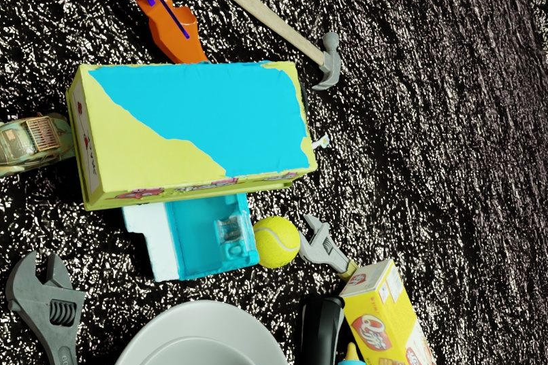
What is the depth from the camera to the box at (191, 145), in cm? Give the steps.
Edge pixels: (74, 139), (305, 112)
True span across the view ≈ 22.6 cm
Span in the image = √((305 - 74)² + (139 - 112)²) = 233 px
Focal length ≈ 620 px
Depth = focal length · true span / span in the image = 620 · 22.6 / 233 = 60.1 cm
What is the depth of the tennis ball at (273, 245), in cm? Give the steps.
Edge pixels: (276, 216), (276, 268)
True span across the view ≈ 6.6 cm
Span in the image = 268 - 216 = 52 px
Depth = focal length · true span / span in the image = 620 · 6.6 / 52 = 78.7 cm
